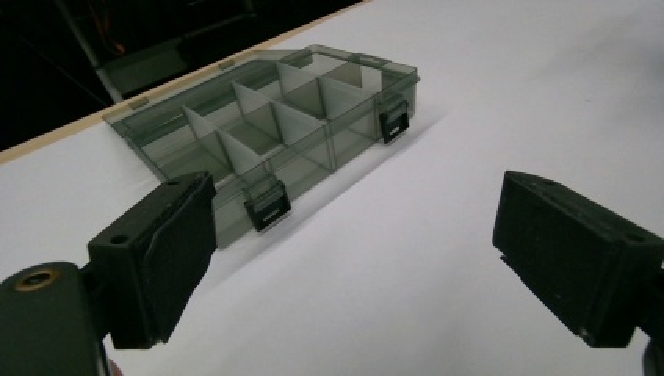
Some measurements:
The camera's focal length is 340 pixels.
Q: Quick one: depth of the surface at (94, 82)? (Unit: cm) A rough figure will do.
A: Somewhere near 132 cm.
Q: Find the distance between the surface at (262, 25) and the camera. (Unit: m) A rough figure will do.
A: Roughly 1.34 m.
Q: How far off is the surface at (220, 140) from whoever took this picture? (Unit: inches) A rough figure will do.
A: 10 in.
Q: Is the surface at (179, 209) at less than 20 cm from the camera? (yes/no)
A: yes
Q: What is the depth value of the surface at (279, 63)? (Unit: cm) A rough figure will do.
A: 31 cm.
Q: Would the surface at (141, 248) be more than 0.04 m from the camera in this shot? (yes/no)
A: yes
